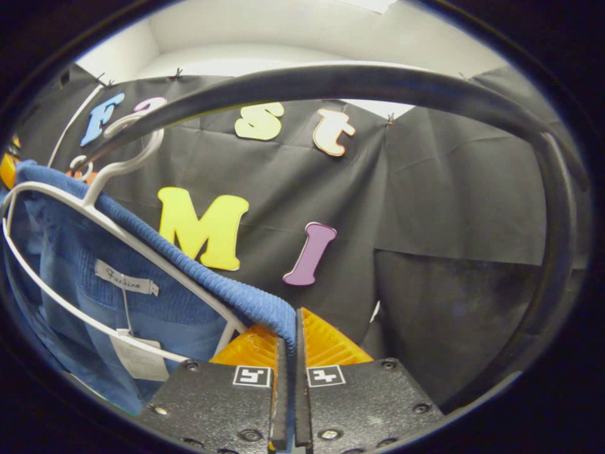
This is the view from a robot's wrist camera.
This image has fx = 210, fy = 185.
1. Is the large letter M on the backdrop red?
No, it is yellow.
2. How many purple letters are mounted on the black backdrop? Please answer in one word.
One
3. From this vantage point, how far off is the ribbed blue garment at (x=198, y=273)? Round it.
10 centimetres.
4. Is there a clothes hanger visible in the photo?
Yes, there is.
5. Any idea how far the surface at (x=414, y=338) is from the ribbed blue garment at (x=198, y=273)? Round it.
68 centimetres.
